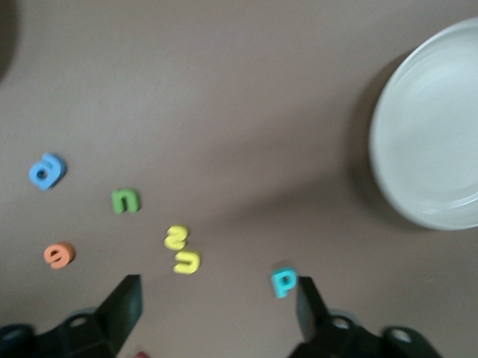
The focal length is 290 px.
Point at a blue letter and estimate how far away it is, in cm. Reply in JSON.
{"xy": [47, 171], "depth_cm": 28.1}
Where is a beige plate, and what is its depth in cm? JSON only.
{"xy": [430, 149], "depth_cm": 29.6}
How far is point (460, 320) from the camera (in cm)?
35.1
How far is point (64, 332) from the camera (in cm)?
10.2
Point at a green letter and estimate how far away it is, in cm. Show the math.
Position in the image: (125, 201)
Opposite edges: (112, 201), (139, 200)
Size in pixels = sqrt((139 - 112)^2 + (201 - 200)^2) = 27 px
Real size: about 2.6 cm
Depth = focal length * real size / size in pixels = 290 * 2.6 / 27 = 27.9 cm
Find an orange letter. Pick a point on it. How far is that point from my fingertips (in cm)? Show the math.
Where the fingertips would meet: pixel (221, 285), depth: about 16.4 cm
Orange letter: pixel (59, 254), depth: about 30.0 cm
Ahead = object depth - fingertip depth = 30.0 - 16.4 = 13.6 cm
Right of the fingertips: about -17.9 cm
Down from the fingertips: about 1.8 cm
Total distance = sqrt(ahead^2 + right^2 + down^2) = sqrt(13.6^2 + (-17.9)^2 + 1.8^2) = 22.6 cm
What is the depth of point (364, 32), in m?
0.277
